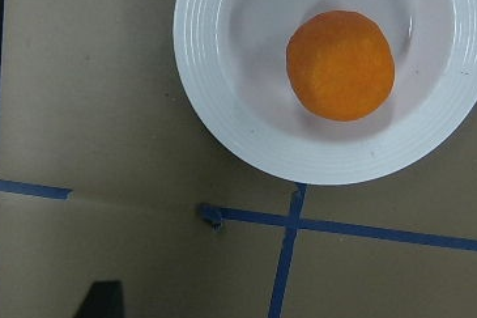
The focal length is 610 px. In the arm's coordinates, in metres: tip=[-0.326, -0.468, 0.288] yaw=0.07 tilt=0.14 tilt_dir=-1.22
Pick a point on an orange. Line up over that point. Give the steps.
Orange: pixel (340, 63)
Where the gripper would land: (259, 62)
Offset right in the picture ≈ 0.048 m
Offset up in the picture ≈ 0.012 m
Picture right, in the arm's axes = (cos(yaw), sin(yaw)) = (cos(0.07), sin(0.07)) = (0.998, 0.070)
Picture up, in the arm's axes = (-sin(yaw), cos(yaw)) = (-0.070, 0.998)
Move = offset right · picture right + offset up · picture up = 0.048 · (0.998, 0.070) + 0.012 · (-0.070, 0.998) = (0.047, 0.015) m
Goal = tip + move = (-0.326, -0.468) + (0.047, 0.015) = (-0.279, -0.453) m
Distance to move = √(0.047² + 0.015²) = 0.049 m
Already lined up (within 0.02 m)? 0.049 ≥ 0.02, so no
